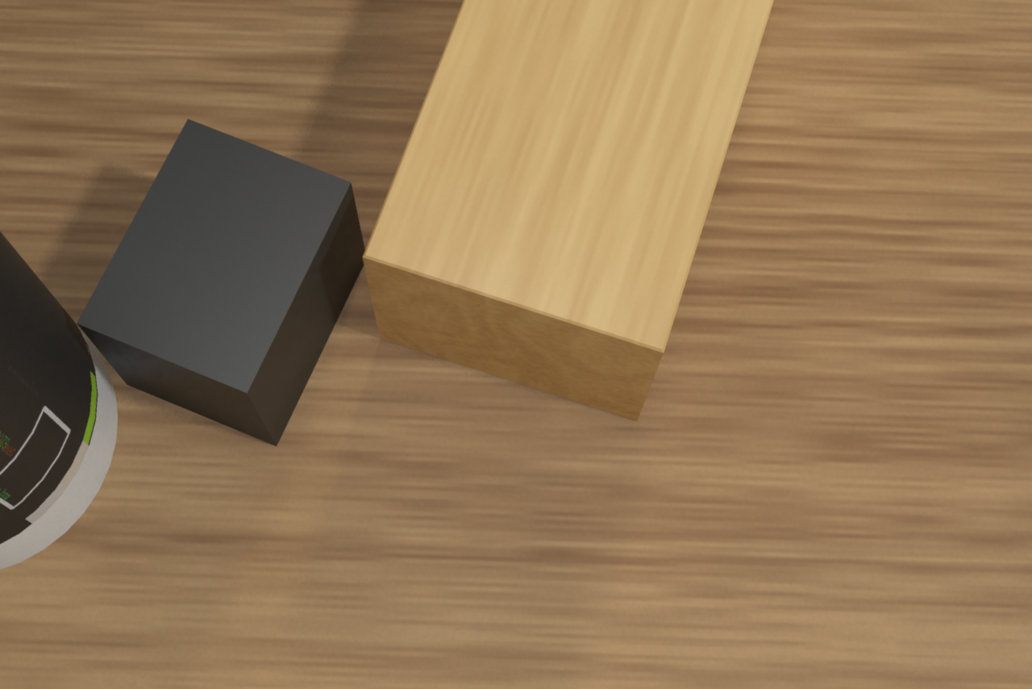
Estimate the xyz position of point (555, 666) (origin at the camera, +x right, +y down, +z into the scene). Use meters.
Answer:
(0.007, 0.058, 0.255)

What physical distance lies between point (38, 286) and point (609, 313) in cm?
9.2

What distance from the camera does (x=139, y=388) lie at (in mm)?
268

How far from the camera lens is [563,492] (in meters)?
0.265

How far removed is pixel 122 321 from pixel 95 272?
0.045 m

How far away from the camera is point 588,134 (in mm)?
242

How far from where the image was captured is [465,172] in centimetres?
23.9

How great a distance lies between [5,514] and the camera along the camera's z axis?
0.235 meters

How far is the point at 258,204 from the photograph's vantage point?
24.4cm

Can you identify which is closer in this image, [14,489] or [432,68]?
[14,489]

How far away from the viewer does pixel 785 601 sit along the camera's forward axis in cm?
26.0

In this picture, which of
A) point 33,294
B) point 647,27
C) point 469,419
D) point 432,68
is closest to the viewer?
point 33,294

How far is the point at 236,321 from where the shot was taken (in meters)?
0.237

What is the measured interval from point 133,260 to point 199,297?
13 mm

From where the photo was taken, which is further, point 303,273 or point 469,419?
point 469,419

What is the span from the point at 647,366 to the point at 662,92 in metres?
0.048

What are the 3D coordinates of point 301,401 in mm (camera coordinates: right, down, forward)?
(-41, 11, 270)
